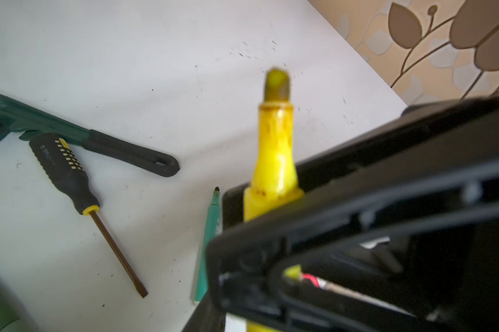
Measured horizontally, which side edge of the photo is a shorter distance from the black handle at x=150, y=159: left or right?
left
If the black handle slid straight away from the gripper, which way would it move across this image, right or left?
left
